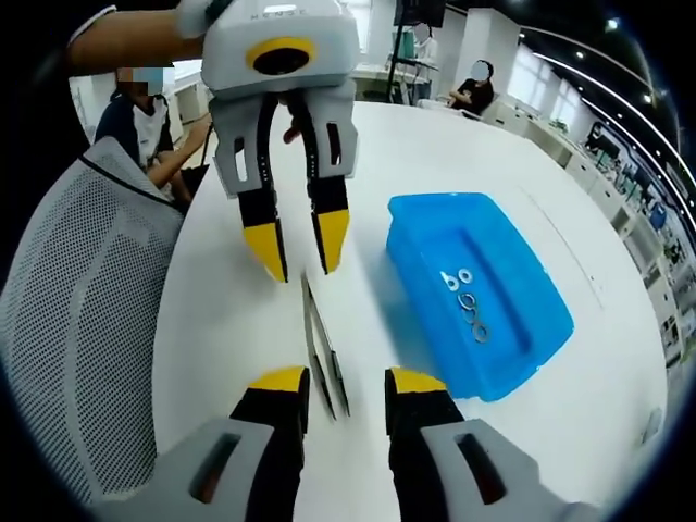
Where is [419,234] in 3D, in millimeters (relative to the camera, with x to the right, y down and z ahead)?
(69, -32, 223)

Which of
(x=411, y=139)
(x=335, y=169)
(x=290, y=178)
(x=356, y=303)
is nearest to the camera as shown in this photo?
(x=335, y=169)

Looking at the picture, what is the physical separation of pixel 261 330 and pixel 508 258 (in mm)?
234

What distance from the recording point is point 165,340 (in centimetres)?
14.1

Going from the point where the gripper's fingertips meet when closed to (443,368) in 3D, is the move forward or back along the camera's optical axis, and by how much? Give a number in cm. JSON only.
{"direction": "forward", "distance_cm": 2.0}

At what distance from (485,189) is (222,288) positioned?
387 millimetres

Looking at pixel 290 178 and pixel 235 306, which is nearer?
pixel 235 306

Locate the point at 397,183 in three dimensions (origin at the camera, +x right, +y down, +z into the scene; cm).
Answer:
(6.3, -11.1, 29.1)

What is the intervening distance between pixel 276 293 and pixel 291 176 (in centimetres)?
17.4

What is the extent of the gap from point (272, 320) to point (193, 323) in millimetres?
72

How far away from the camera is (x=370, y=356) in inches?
6.20

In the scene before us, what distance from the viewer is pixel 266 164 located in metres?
0.123

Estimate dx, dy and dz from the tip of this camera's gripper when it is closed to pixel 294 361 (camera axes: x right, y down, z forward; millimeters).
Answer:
(-44, 6, 25)

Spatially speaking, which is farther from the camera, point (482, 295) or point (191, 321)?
point (482, 295)

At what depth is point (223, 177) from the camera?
115mm

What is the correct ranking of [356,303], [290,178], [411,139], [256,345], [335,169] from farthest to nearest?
[411,139], [290,178], [356,303], [256,345], [335,169]

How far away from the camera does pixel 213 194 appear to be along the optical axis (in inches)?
10.05

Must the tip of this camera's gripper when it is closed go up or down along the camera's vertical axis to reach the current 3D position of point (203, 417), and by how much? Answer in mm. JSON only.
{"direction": "down", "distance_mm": 47}

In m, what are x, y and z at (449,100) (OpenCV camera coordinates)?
(0.992, -1.658, 1.707)

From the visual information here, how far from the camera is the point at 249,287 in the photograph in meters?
0.182

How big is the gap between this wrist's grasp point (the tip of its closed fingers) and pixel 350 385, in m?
0.028

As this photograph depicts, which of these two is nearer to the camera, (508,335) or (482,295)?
(508,335)

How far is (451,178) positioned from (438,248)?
16.8 cm

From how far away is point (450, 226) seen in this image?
0.750ft

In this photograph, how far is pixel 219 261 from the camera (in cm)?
19.4

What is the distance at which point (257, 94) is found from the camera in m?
0.097

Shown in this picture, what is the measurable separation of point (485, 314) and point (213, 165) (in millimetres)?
421
